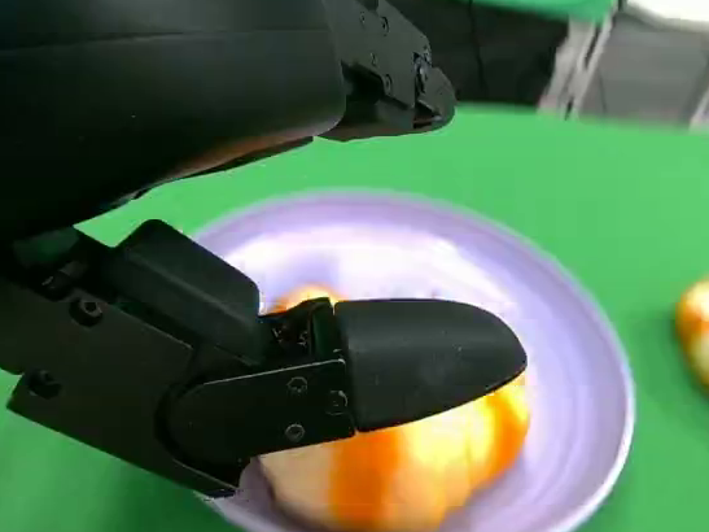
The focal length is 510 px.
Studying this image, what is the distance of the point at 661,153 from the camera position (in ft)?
1.530

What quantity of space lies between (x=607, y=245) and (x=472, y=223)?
0.112m

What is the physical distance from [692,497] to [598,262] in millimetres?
151

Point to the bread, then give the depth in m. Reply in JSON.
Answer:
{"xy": [380, 485], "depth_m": 0.141}

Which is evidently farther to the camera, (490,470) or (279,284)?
(279,284)

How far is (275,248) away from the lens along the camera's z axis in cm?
26.3

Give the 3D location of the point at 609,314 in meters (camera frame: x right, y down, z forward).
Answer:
(0.134, 0.026, 0.267)

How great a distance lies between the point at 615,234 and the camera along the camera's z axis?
1.101ft

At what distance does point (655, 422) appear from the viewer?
0.211 meters

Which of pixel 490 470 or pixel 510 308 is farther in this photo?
pixel 510 308

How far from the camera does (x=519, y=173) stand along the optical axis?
398 millimetres

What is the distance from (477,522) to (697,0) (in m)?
1.361

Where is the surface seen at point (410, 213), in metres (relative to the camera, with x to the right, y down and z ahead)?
(0.031, -0.029, 0.281)

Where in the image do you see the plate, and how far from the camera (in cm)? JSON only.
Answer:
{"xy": [581, 339], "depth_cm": 22.2}

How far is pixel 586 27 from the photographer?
87.4 cm

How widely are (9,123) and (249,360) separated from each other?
0.174 ft

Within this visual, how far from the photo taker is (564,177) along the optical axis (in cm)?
40.0

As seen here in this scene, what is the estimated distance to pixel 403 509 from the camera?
5.58 inches

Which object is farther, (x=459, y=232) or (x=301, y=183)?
(x=301, y=183)
